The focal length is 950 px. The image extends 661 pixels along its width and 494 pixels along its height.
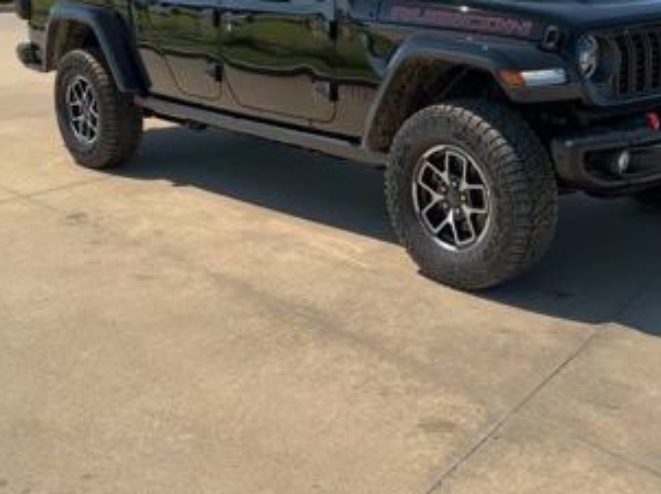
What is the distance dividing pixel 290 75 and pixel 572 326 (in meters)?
2.03

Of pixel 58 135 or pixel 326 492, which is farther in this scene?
pixel 58 135

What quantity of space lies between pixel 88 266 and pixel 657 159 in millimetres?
2634

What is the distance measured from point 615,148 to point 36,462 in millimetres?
2383

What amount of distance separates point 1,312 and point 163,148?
129 inches

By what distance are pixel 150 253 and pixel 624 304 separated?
2.27 metres

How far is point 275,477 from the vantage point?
2.80 meters

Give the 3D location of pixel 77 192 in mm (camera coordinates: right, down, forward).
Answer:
(-1545, -343, 5932)

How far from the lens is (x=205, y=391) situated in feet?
11.0

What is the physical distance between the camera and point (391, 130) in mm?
4488

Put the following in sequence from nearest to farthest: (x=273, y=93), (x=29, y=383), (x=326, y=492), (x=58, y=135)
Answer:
1. (x=326, y=492)
2. (x=29, y=383)
3. (x=273, y=93)
4. (x=58, y=135)

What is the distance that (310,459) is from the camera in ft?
9.48

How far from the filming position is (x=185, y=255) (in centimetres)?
474

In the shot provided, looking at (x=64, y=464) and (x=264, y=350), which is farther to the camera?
(x=264, y=350)

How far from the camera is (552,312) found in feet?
12.8

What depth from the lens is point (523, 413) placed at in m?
3.13

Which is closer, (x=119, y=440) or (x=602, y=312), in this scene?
(x=119, y=440)

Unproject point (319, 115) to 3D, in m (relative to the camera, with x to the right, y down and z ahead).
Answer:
(-0.06, -0.68, 4.87)

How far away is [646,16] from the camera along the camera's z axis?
3.98m

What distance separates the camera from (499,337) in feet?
12.2

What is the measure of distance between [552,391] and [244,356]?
1.12m

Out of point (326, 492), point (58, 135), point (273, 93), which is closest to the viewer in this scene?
point (326, 492)

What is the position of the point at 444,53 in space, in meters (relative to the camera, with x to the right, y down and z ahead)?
(0.49, -0.82, 3.99)
